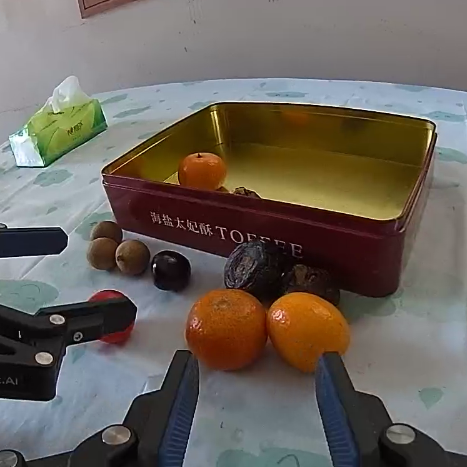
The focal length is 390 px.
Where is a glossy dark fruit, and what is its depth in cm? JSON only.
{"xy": [172, 269], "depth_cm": 23.6}
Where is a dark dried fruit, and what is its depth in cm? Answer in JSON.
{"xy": [256, 266], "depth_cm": 21.1}
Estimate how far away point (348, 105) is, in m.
0.494
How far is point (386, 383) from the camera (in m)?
0.172
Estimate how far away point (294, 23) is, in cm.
66.9
